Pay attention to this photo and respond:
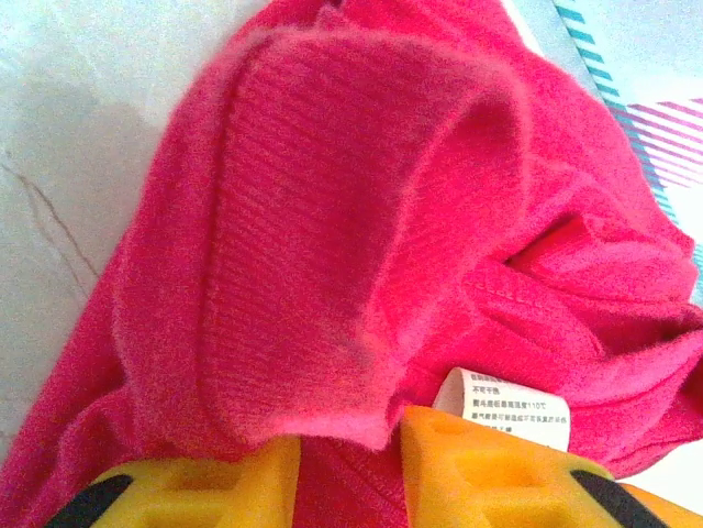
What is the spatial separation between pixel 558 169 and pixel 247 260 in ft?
0.35

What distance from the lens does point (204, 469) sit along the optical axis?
0.220ft

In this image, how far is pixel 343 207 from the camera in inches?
2.43

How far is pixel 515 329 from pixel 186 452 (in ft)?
0.29

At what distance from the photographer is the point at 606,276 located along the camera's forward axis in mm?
134

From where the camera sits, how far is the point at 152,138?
0.08 m

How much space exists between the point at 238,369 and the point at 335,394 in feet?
0.05

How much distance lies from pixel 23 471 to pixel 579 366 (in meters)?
0.13

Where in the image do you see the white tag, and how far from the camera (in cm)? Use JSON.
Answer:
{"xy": [505, 402], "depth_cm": 10.5}

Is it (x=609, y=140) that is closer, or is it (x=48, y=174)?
(x=48, y=174)

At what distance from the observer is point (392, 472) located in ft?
0.30

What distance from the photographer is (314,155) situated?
0.06 meters

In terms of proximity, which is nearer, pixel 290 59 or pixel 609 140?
pixel 290 59

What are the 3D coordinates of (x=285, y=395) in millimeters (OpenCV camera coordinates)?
(-9, 19, 63)

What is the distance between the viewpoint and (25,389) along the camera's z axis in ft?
0.24

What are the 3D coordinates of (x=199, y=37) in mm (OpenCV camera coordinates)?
(-27, -41, 78)

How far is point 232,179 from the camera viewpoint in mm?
61

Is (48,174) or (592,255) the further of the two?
(592,255)
